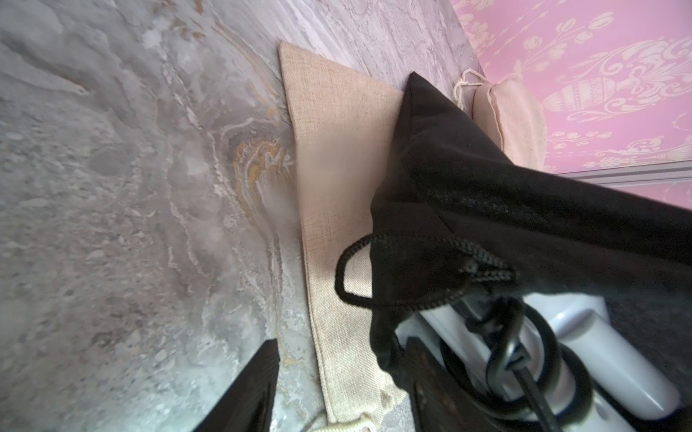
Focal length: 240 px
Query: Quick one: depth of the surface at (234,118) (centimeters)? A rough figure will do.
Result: 12 cm
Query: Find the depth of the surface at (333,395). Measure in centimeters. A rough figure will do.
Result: 16 cm
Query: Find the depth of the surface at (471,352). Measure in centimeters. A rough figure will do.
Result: 10 cm
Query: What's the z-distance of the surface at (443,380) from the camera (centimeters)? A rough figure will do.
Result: 7 cm
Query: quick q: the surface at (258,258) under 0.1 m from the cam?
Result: no
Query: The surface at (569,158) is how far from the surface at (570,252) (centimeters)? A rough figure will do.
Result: 74 cm
